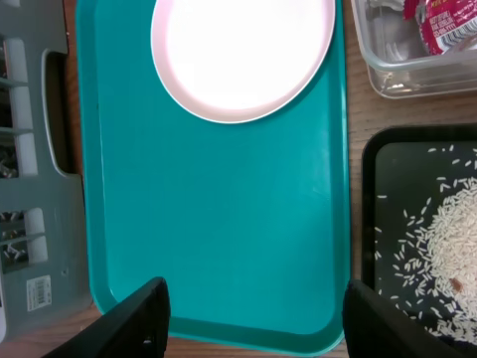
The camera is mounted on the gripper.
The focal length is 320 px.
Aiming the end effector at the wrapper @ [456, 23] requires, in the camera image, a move up.
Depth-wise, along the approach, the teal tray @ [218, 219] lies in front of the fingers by twenty-two centimetres.
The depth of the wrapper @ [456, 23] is twenty-two centimetres.
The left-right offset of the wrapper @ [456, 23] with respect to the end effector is fourteen centimetres to the right.
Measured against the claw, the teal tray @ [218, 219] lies left.
